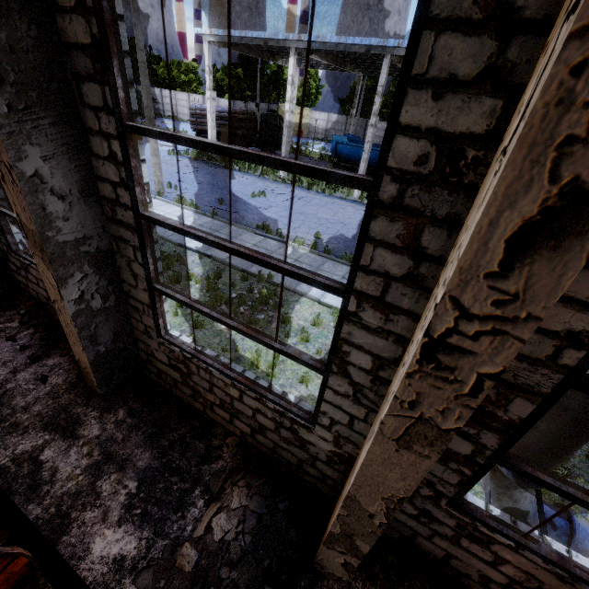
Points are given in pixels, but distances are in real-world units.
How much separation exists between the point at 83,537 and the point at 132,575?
2.75 feet

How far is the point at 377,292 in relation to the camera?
8.17 ft

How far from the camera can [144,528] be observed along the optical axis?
387cm

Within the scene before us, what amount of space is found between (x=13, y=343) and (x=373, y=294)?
7273mm

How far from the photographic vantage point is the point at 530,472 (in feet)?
8.47

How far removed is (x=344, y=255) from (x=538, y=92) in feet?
37.9

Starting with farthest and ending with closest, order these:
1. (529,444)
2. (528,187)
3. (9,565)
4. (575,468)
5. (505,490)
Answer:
(575,468), (505,490), (529,444), (9,565), (528,187)

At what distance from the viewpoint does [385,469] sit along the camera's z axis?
2.23m

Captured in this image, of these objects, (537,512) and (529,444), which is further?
(537,512)

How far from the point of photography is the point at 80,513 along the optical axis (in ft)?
13.0

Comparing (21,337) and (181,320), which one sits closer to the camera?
(21,337)

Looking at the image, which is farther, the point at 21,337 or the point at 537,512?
the point at 21,337

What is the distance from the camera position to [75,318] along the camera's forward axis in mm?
4137

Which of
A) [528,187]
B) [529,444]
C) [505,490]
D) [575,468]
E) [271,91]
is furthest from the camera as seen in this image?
[271,91]

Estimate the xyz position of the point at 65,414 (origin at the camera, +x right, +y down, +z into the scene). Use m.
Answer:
(-3.77, 1.98, 4.86)

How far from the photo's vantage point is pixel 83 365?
4.77 meters

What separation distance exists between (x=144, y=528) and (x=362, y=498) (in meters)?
3.16

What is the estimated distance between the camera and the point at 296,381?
666cm

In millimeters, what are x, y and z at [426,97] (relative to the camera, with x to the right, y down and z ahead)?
(789, -1179, 1759)

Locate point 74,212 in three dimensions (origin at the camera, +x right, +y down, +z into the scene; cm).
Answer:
(-271, -101, 363)

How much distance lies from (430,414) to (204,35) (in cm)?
2704

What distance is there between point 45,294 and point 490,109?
27.1 feet

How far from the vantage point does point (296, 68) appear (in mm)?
30469
